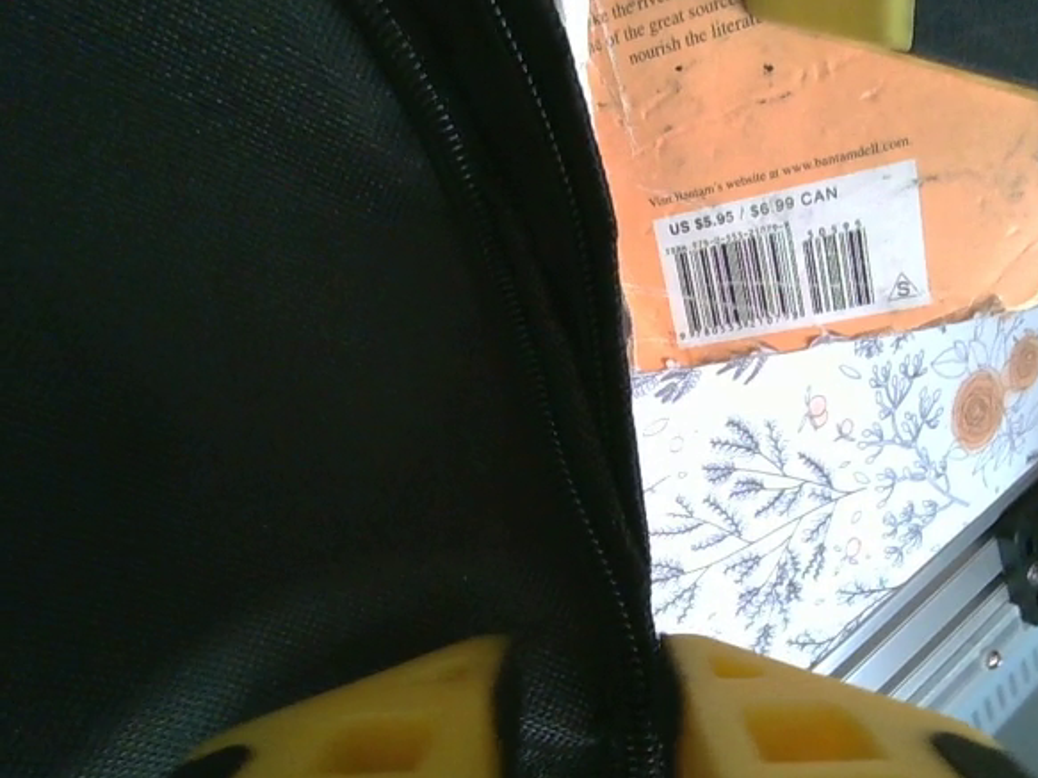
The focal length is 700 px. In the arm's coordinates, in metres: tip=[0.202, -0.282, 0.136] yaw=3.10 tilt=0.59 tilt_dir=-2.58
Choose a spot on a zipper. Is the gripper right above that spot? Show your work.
Zipper: at (638, 768)
Spot straight below the gripper: (589, 666)
Error right in the image ≈ 0.002 m
Error up in the image ≈ -0.011 m
Image right, in the arm's axes = (cos(yaw), sin(yaw)) = (cos(3.10), sin(3.10)) = (-0.999, 0.042)
Image up, in the arm's axes = (-sin(yaw), cos(yaw)) = (-0.042, -0.999)
Move = error right × image right + error up × image up = 0.002 × (-0.999, 0.042) + (-0.011) × (-0.042, -0.999) = (-0.002, 0.011) m
Goal = tip + move = (0.202, -0.282) + (-0.002, 0.011) = (0.200, -0.271) m
Distance to move = √((-0.002)² + 0.011²) = 0.011 m
Lined up (within 0.02 m)? 0.011 < 0.02, so yes
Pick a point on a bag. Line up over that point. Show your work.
Bag: at (365, 152)
Spot straight below the gripper: (589, 666)
Error right in the image ≈ -0.020 m
Error up in the image ≈ 0.071 m
Image right, in the arm's axes = (cos(yaw), sin(yaw)) = (cos(3.10), sin(3.10)) = (-0.999, 0.042)
Image up, in the arm's axes = (-sin(yaw), cos(yaw)) = (-0.042, -0.999)
Move = error right × image right + error up × image up = -0.020 × (-0.999, 0.042) + 0.071 × (-0.042, -0.999) = (0.017, -0.072) m
Goal = tip + move = (0.202, -0.282) + (0.017, -0.072) = (0.219, -0.354) m
Distance to move = √(0.017² + (-0.072)²) = 0.074 m
Already lined up (within 0.02 m)? 0.074 ≥ 0.02, so no
